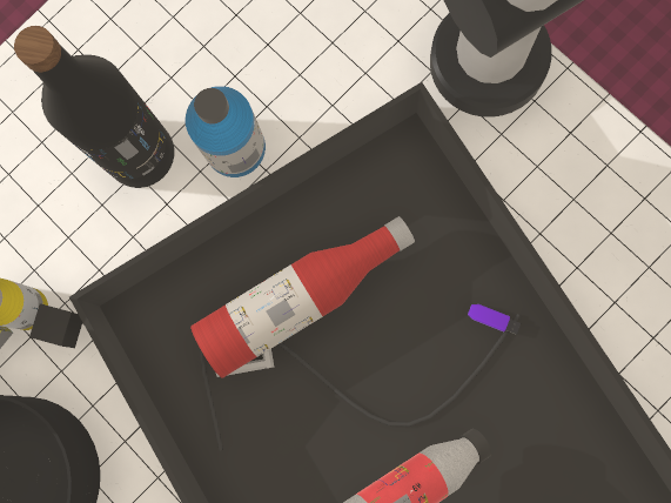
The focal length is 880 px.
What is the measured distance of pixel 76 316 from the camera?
89.2cm

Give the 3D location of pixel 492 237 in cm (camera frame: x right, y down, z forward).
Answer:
(16.0, -1.4, 90.5)

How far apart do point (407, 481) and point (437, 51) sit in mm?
427

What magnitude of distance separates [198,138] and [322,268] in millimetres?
171

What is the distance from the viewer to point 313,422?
0.88 m

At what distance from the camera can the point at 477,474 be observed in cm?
86.9

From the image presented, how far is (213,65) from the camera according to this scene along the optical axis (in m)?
0.95

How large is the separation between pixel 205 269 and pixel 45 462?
0.25m

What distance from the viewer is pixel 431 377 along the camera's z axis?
0.89 metres

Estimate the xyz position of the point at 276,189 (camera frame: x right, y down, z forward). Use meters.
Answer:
(-0.060, -0.063, 0.893)

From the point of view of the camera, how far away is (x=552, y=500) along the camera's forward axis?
0.86m

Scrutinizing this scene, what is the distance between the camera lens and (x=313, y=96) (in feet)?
3.09

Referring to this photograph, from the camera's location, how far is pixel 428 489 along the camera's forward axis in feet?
2.59

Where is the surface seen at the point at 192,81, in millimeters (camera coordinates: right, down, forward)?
(-155, -184, 950)

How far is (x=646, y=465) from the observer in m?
0.86
